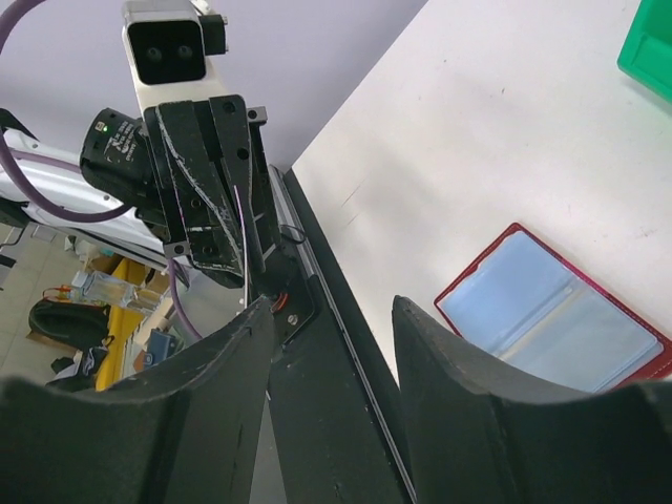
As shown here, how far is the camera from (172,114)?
24.0 cm

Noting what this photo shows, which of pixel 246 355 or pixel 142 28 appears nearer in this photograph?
pixel 246 355

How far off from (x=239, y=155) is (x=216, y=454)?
202 mm

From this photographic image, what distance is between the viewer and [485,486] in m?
0.06

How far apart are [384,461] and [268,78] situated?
0.62 metres

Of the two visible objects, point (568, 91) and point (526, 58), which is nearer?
point (568, 91)

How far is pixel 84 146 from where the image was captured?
310 millimetres

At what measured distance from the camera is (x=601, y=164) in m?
0.33

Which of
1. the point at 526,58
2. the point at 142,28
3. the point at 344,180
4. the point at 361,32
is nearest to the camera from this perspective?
the point at 142,28

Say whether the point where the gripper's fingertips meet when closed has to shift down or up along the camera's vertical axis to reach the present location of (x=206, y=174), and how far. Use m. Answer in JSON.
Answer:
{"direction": "up", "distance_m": 0.064}

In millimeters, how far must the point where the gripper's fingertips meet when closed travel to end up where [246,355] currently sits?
53

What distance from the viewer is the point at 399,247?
453mm

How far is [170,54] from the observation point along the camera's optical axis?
25.2cm

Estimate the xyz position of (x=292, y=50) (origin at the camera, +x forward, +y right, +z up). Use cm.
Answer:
(69.3, -7.6, 35.1)

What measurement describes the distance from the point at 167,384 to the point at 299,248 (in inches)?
20.53

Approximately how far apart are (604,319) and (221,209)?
0.26 meters

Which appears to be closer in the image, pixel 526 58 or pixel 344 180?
pixel 526 58

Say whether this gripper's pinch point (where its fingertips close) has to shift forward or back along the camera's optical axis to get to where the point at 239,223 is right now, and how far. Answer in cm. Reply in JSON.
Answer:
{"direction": "forward", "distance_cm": 6.5}

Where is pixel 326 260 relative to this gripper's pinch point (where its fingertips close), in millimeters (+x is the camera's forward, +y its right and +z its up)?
(398, -14, 13)

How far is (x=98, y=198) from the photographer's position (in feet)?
1.31

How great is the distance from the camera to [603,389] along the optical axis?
0.845 ft

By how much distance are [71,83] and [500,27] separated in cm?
63.8

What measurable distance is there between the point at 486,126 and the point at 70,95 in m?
0.64

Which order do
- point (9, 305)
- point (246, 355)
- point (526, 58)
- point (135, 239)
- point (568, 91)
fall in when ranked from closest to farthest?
point (246, 355), point (568, 91), point (526, 58), point (135, 239), point (9, 305)

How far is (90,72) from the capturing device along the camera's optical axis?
0.64m

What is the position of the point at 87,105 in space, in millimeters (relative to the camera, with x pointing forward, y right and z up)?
(668, -411, 250)

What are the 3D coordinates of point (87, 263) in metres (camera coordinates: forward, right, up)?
(3.208, -1.970, -0.045)
